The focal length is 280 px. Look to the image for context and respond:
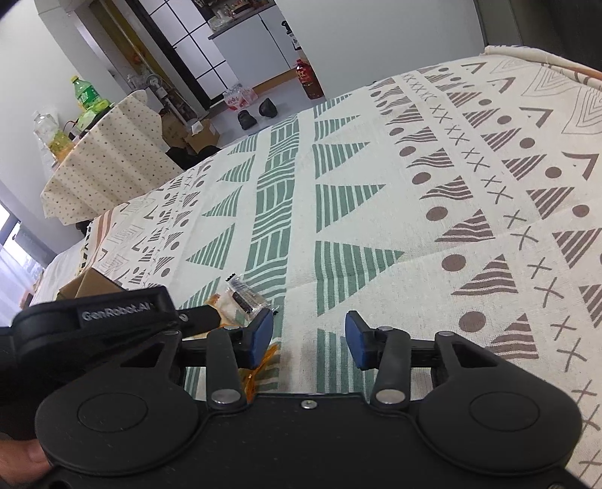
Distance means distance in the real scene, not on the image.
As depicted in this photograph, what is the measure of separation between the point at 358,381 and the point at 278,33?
101.68 inches

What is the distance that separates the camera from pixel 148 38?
207.4 cm

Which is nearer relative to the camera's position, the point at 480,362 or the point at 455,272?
the point at 480,362

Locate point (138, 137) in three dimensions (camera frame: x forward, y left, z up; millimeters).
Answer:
(746, 560, 358)

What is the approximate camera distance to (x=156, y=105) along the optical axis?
90.56 inches

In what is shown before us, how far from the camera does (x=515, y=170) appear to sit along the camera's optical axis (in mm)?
189

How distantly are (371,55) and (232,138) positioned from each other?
3.716 ft

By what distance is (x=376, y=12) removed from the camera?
923 mm

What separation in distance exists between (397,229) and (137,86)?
318.3 cm

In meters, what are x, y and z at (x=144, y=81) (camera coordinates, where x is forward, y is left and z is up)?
(2.260, 1.788, 1.801)

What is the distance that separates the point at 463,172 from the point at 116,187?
3.051 ft

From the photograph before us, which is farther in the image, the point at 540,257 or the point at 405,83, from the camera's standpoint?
the point at 405,83

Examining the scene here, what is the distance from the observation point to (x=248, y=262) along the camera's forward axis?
27.7 centimetres

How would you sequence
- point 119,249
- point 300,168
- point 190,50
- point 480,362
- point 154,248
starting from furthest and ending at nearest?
point 190,50 > point 119,249 > point 154,248 > point 300,168 > point 480,362

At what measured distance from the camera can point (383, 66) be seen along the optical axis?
1149 mm

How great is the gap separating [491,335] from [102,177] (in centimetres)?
98.5

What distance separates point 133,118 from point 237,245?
2.631 ft

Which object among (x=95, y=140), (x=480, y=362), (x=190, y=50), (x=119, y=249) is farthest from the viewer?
(x=190, y=50)

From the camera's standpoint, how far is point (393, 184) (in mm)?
248

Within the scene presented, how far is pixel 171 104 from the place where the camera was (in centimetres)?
248.0

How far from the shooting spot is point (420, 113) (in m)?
0.294

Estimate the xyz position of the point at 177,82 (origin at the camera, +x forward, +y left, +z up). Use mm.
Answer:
(2559, 1516, 1889)

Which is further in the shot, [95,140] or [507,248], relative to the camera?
[95,140]
